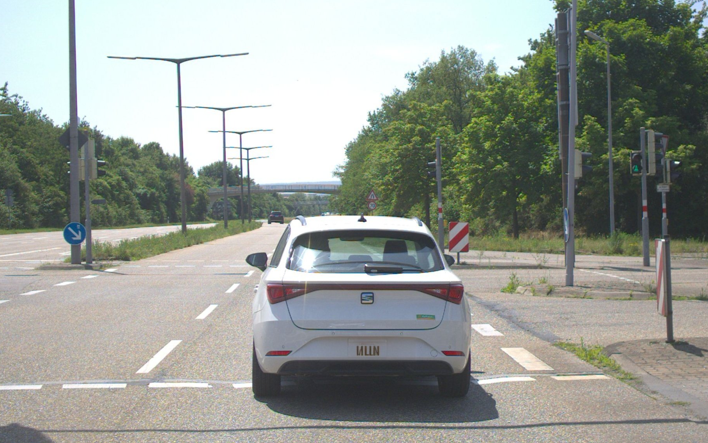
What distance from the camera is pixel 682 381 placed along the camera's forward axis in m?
11.6

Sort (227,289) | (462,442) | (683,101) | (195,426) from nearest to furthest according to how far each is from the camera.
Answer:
(462,442) → (195,426) → (227,289) → (683,101)

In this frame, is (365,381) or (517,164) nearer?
(365,381)

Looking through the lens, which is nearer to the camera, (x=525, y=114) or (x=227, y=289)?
(x=227, y=289)

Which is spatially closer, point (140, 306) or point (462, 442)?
point (462, 442)

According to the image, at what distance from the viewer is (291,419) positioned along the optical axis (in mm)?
9626

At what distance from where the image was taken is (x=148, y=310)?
64.4 ft

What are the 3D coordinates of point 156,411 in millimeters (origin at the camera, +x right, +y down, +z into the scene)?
(-1481, 1414, 10007)

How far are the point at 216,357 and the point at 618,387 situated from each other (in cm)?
437

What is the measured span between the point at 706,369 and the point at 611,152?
139 ft

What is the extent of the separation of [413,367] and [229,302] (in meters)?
12.2

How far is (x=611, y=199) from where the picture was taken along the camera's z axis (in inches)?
2163

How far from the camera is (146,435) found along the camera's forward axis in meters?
8.94

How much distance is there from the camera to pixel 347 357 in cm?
960

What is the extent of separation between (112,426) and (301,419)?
134 cm

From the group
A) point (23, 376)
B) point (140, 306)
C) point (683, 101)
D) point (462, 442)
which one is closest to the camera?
point (462, 442)

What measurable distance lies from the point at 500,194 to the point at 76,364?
47684 millimetres

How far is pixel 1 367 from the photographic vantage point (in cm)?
1272

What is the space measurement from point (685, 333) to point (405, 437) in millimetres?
7738

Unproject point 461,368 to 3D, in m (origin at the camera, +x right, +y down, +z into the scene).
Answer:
(0.77, 1.05, 9.60)

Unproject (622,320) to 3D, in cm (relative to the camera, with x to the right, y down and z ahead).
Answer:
(357, 130, 1777)

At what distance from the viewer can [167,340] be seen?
15.3 meters

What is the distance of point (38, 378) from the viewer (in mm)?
11852
